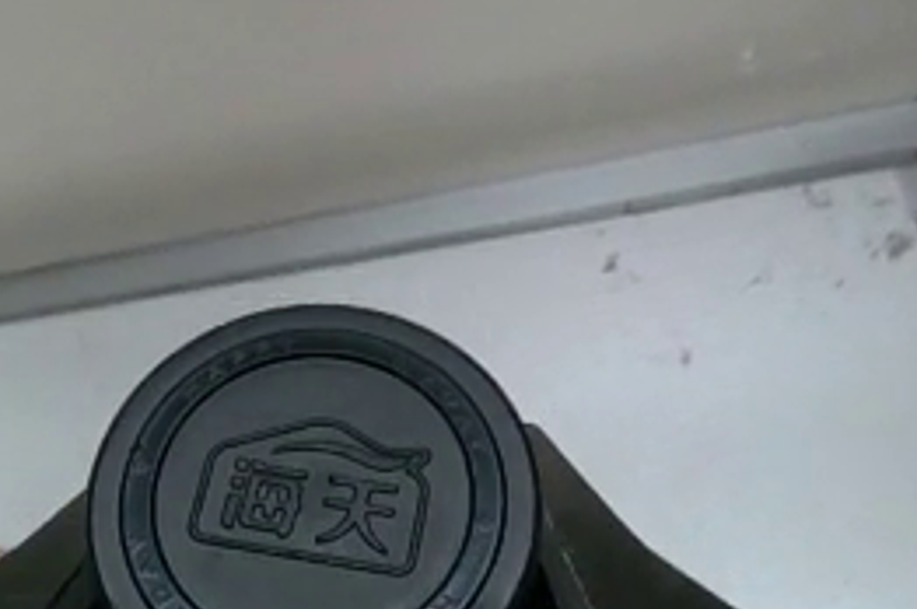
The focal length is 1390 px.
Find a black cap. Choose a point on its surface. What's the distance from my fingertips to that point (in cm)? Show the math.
Where the fingertips would meet: at (350, 458), depth ~ 14.9 cm
Black cap: at (309, 488), depth ~ 10.8 cm
Ahead = object depth - fingertip depth = 10.8 - 14.9 = -4.1 cm
Right of the fingertips ~ -0.2 cm
Down from the fingertips ~ -0.3 cm
Distance = sqrt(ahead**2 + right**2 + down**2) = sqrt((-4.1)**2 + (-0.2)**2 + (-0.3)**2) = 4.1 cm
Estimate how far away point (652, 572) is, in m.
0.101
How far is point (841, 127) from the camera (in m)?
0.535
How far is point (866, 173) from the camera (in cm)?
52.5
